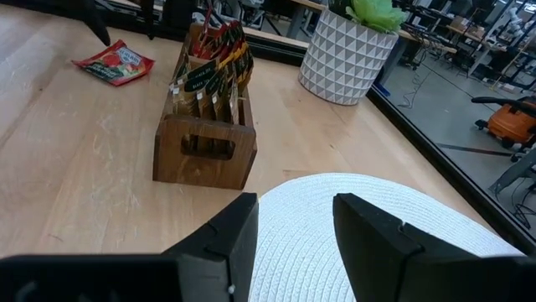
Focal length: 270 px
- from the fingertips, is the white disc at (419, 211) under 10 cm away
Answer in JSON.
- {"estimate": false}
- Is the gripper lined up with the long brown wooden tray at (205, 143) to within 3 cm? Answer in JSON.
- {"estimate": false}
